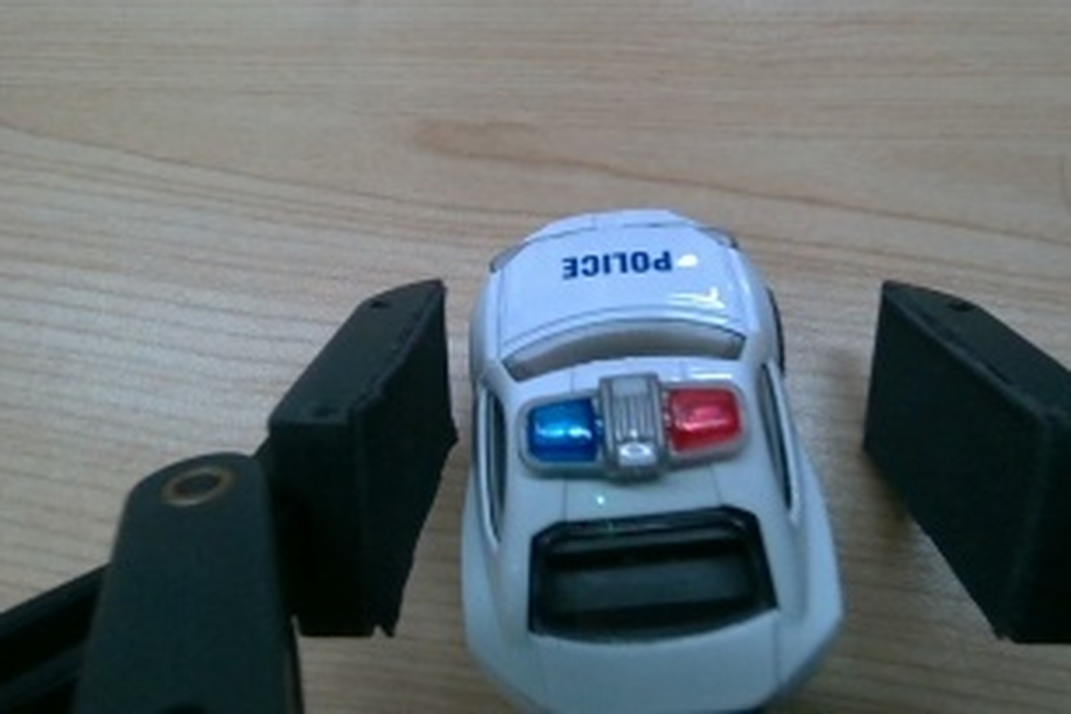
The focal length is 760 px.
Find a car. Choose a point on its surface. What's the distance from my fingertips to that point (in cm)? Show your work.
Where the fingertips would meet: pixel (653, 337), depth ≈ 11.2 cm
Car: pixel (652, 586), depth ≈ 6.9 cm
Ahead = object depth − fingertip depth = 6.9 − 11.2 = -4.3 cm
Right of the fingertips ≈ -0.3 cm
Down from the fingertips ≈ 2.0 cm
Straight-line distance = √(ahead² + right² + down²) = √((-4.3)² + (-0.3)² + 2.0²) = 4.8 cm
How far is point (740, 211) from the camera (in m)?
0.12
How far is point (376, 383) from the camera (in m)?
0.07
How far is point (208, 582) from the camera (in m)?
0.06
